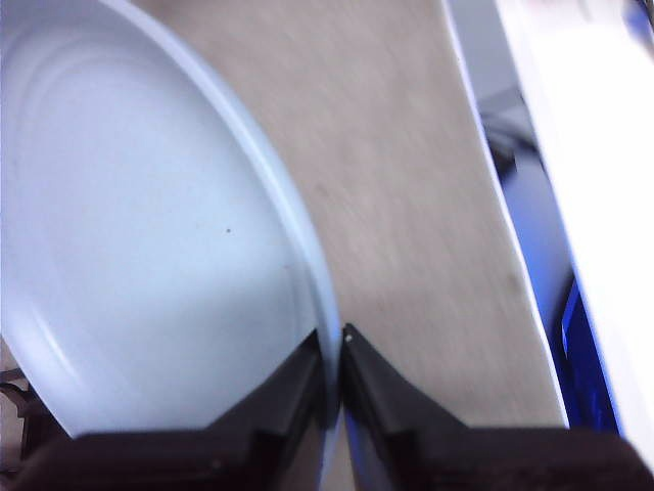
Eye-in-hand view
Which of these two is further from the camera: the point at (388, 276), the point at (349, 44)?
Measured from the camera, the farther of the point at (388, 276) and the point at (349, 44) is the point at (349, 44).
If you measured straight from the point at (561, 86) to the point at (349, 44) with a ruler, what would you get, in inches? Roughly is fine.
The Euclidean distance from the point at (561, 86) to the point at (349, 44) measures 7 inches.
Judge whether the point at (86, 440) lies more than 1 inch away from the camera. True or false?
True.
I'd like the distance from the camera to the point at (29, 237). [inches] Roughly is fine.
By my estimate, the point at (29, 237) is 8 inches from the camera.
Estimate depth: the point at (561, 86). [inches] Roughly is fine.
The camera is separated from the point at (561, 86) by 12 inches.
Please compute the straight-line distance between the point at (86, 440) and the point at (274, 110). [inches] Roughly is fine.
Taking depth into account, the point at (86, 440) and the point at (274, 110) are 15 inches apart.
